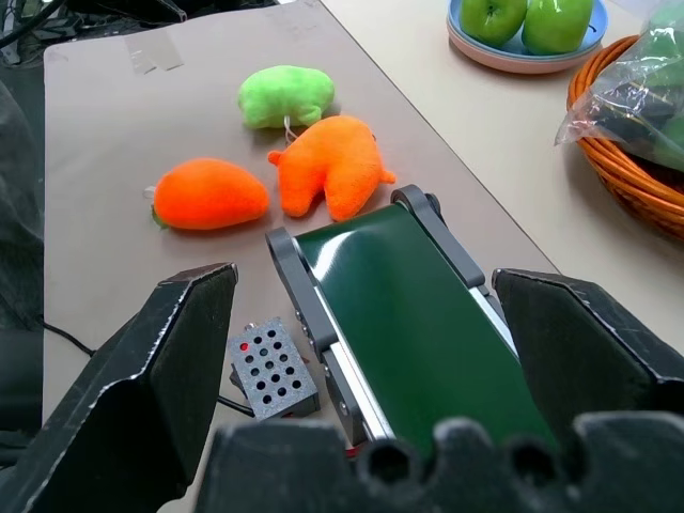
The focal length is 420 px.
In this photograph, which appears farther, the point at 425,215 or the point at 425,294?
the point at 425,215

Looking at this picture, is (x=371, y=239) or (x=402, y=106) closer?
(x=371, y=239)

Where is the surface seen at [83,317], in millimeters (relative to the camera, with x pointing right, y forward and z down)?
(-185, 306, 46)

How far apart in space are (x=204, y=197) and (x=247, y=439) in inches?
11.85

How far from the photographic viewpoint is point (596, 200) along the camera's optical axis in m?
0.36

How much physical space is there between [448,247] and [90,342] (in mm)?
254

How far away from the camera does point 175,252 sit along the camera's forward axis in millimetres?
333

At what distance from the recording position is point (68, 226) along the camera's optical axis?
14.11 inches

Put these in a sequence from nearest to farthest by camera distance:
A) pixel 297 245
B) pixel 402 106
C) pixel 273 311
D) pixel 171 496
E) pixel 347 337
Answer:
pixel 171 496
pixel 347 337
pixel 297 245
pixel 273 311
pixel 402 106

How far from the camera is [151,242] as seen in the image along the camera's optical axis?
0.34 m

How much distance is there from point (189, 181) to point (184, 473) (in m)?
0.30

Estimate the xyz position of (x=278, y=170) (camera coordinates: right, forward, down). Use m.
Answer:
(-0.050, 0.360, -0.072)

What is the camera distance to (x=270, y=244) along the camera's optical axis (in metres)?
0.26

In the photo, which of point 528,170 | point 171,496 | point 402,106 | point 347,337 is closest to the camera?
point 171,496

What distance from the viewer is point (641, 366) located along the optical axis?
0.06 meters

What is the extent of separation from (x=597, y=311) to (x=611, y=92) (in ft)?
1.07

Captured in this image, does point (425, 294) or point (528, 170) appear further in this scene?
point (528, 170)

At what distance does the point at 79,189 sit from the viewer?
38.5 centimetres

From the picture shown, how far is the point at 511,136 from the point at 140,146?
0.37 metres

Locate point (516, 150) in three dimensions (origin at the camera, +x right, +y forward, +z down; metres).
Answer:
(0.175, 0.407, -0.102)

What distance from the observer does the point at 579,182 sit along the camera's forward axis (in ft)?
1.24

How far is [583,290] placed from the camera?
0.07 metres

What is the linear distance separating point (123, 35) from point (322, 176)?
1.360ft
